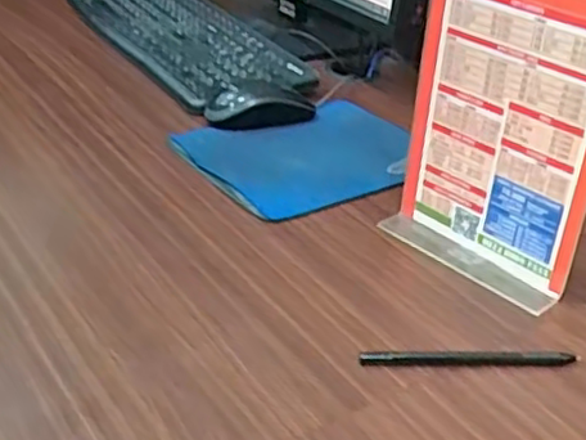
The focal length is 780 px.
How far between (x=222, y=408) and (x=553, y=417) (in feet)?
0.622

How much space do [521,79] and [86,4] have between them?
2.369ft

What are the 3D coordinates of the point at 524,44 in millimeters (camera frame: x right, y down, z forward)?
(152, -115, 507)

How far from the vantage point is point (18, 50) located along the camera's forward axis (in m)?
0.991

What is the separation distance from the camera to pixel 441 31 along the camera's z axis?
1.816ft

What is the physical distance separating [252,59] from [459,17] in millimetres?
381

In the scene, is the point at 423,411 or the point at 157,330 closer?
the point at 423,411

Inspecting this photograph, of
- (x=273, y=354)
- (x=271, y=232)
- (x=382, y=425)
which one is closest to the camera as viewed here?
(x=382, y=425)

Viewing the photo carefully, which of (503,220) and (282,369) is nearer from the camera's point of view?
(282,369)

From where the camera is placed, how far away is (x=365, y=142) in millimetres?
746

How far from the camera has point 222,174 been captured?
2.252 ft

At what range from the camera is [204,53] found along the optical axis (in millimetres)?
899

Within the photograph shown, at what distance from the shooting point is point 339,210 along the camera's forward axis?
2.120 feet

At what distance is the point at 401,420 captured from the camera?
0.433 meters

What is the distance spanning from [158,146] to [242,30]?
0.919 feet

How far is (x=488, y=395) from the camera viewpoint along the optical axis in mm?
453

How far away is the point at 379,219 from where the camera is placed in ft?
2.109

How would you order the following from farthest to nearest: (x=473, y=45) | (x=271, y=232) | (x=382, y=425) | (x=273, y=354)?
(x=271, y=232) > (x=473, y=45) > (x=273, y=354) > (x=382, y=425)

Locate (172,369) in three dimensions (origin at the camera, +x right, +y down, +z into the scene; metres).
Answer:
(-0.070, 0.087, 0.459)

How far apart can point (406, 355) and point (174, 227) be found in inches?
8.84

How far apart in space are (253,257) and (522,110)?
0.218 metres

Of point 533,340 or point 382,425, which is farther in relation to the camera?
point 533,340

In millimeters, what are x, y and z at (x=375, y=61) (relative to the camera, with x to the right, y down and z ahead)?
(102, -195, 961)
